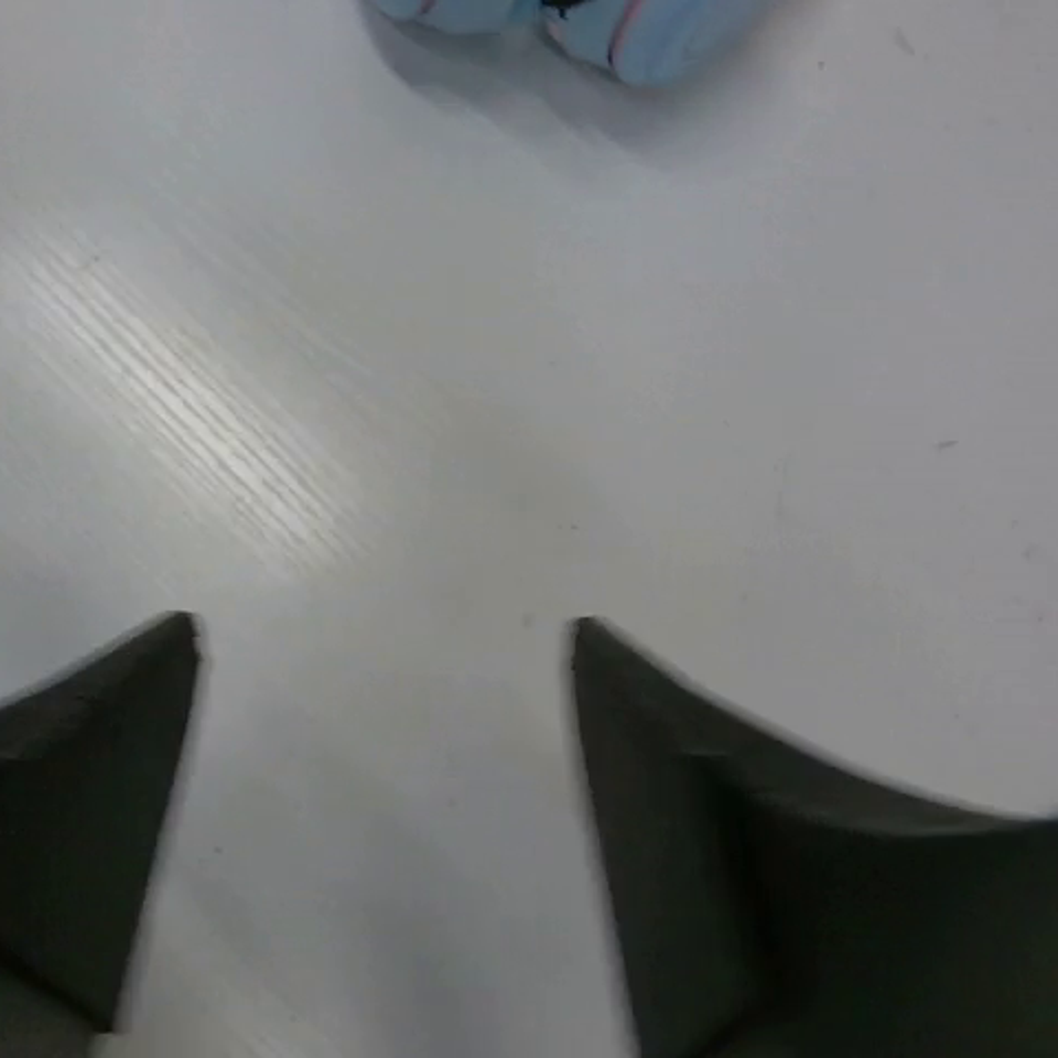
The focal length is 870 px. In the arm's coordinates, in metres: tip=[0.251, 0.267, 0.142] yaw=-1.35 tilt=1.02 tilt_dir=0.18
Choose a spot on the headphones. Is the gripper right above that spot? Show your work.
Headphones: at (651, 42)
Where the gripper would land: (373, 641)
Gap right in the image ≈ 0.081 m
Gap up in the image ≈ 0.180 m
Image right, in the arm's axes = (cos(yaw), sin(yaw)) = (cos(-1.35), sin(-1.35)) = (0.219, -0.976)
Image up, in the arm's axes = (-sin(yaw), cos(yaw)) = (0.976, 0.219)
Move = gap right · image right + gap up · image up = 0.081 · (0.219, -0.976) + 0.180 · (0.976, 0.219) = (0.193, -0.040) m
New position = tip + move = (0.251, 0.267) + (0.193, -0.040) = (0.444, 0.227) m
Distance to move = √(0.193² + (-0.040)²) = 0.197 m
Lined up (within 0.02 m)? 0.197 ≥ 0.02, so no
